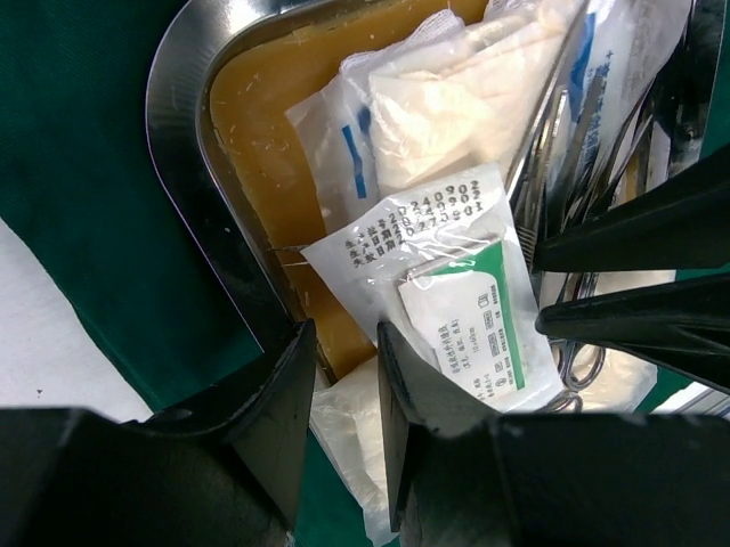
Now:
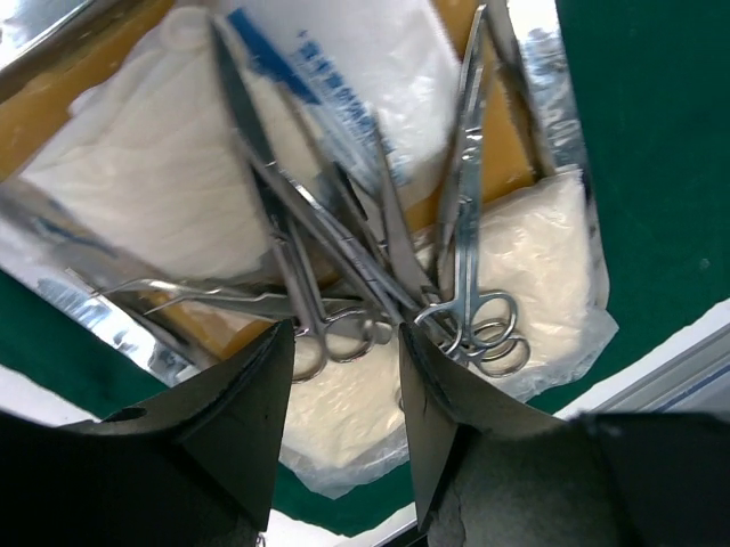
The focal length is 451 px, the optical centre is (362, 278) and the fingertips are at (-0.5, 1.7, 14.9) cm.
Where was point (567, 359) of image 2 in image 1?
[623, 403]
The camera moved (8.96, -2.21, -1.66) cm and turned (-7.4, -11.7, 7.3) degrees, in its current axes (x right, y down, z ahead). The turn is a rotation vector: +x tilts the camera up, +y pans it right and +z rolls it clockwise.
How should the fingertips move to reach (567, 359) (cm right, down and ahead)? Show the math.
Match in image 1: (623, 403)
Lens distortion: small
Corrected for the turn = (623, 403) rotated by (7.4, 11.7, -7.3) degrees = (768, 312)
Shift in x = 768 - 567 = 201 px
Pixels from centre = 768 - 362 = 406 px
Depth = (focal length · move right - pixels from centre · move ahead) / shift = (451 · 8.96 - 406 · (-1.66)) / 201 = (4040.96 - (-673.96)) / 201 = 4714.92 / 201 = 23.5 cm
Right of the camera = (x - centre x) · depth / focal length = (567 - 362) · 23.5 / 451 = 10.7 cm
Down from the camera = (y - centre y) · depth / focal length = (359 - 278) · 23.5 / 451 = 4.2 cm
Offset = (right, down, depth) - fingertips = (10.7, 4.2, 23.5) - (-0.5, 1.7, 14.9) = (11.2, 2.5, 8.6) cm
Would the fingertips close on that exact spot? no
